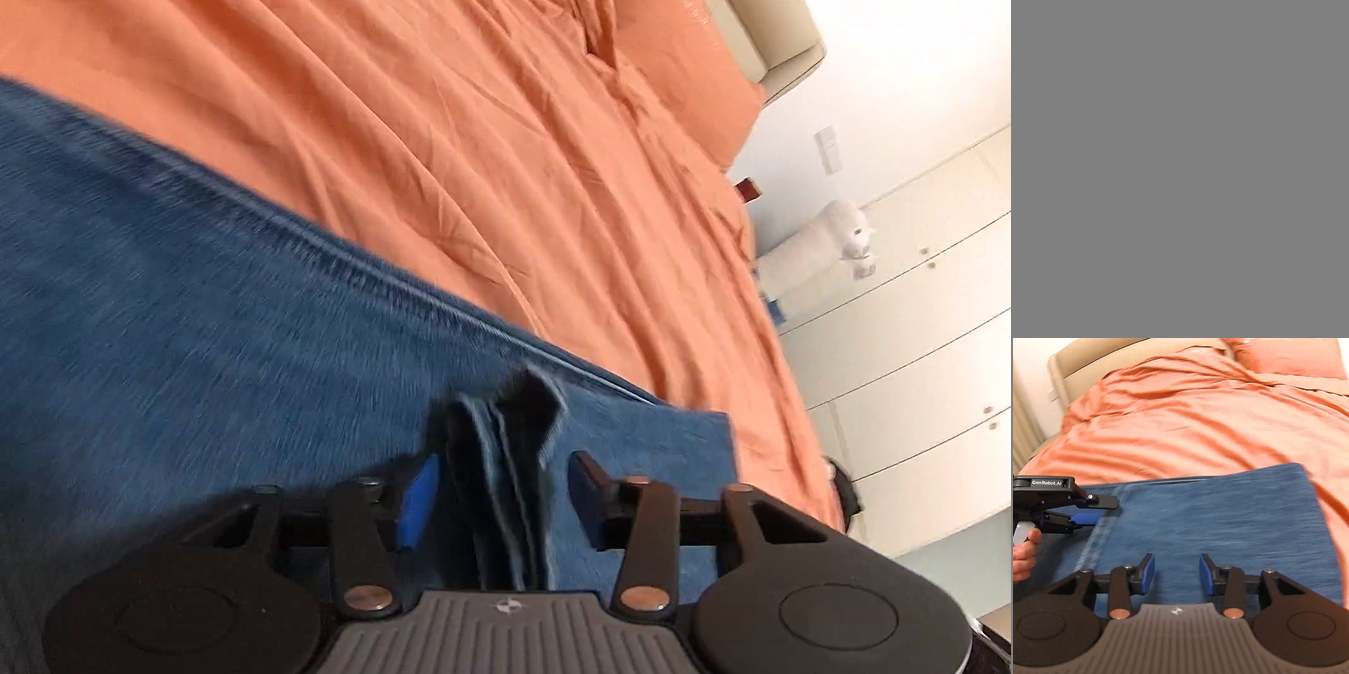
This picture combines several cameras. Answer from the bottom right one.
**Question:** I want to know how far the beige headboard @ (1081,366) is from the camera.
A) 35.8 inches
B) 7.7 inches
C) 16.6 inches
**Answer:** A

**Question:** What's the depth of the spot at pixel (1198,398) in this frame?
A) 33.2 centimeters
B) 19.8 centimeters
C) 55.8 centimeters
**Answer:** C

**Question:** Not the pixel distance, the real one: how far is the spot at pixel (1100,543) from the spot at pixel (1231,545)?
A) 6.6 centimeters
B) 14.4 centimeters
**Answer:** B

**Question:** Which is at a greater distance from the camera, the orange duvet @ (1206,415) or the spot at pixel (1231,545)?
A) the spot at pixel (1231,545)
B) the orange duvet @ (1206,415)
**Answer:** B

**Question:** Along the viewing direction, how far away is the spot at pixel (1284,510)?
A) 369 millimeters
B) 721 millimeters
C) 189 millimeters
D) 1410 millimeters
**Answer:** C

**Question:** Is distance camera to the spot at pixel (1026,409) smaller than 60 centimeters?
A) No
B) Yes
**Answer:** A

